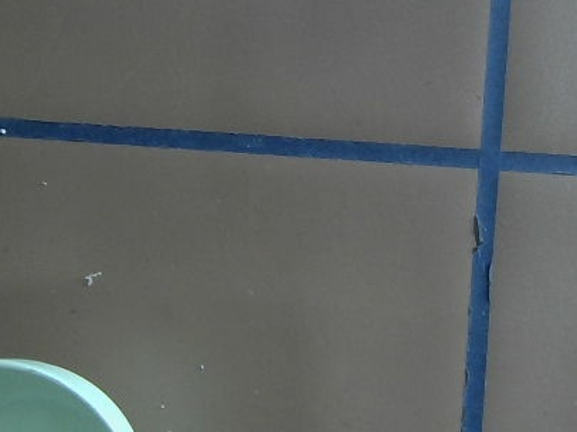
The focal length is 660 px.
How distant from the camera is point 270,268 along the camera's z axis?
1.105ft

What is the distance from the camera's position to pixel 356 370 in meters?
0.333

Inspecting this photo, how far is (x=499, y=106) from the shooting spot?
1.058ft

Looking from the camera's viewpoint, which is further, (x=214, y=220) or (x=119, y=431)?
(x=214, y=220)

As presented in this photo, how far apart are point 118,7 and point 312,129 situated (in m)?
0.120

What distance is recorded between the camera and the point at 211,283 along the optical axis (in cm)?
34.0

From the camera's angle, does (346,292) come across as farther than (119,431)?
Yes

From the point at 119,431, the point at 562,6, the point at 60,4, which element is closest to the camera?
the point at 119,431

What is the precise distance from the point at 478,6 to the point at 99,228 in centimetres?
22.4

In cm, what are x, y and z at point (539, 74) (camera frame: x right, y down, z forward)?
(12.5, -7.1, 32.0)

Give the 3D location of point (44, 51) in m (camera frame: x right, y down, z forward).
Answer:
(-0.127, -0.086, 0.346)

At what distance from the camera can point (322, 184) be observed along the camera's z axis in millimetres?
333

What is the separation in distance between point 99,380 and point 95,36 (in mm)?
179

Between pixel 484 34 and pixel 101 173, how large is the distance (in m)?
0.208

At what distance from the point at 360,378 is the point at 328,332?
0.094 ft

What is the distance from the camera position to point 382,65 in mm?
328

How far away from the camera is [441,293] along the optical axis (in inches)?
12.91

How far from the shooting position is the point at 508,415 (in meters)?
0.326

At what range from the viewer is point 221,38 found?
13.23 inches

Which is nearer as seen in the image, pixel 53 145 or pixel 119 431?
pixel 119 431

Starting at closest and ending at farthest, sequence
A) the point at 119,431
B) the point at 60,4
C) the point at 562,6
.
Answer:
the point at 119,431
the point at 562,6
the point at 60,4

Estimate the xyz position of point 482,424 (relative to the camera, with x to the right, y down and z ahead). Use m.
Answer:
(0.097, 0.104, 0.328)

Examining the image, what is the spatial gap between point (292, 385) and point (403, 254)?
0.087 meters
